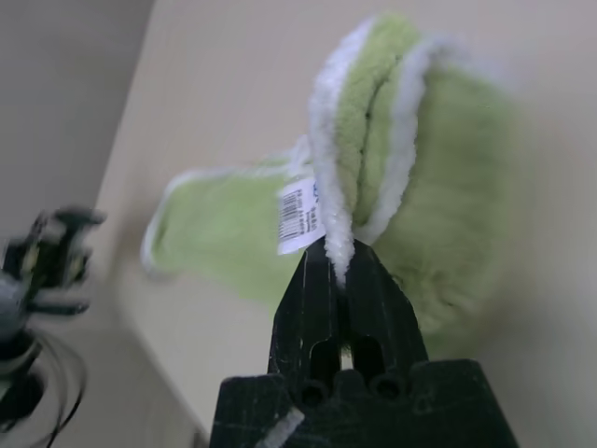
> How far away from the viewer does the spot at [387, 66] sit? (in inches)
approximately 5.7 inches
> How far away from the viewer does the spot at [332, 424] sit? (in inches)
approximately 2.4 inches
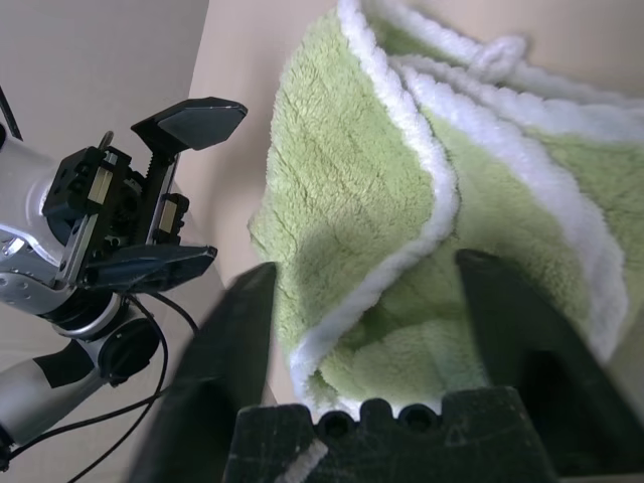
> How far away from the viewer does the spot at [261, 337] sit? (in inches)
approximately 4.1 inches
> How far away from the viewer does the spot at [281, 444] sit? (in inches)
approximately 2.4 inches
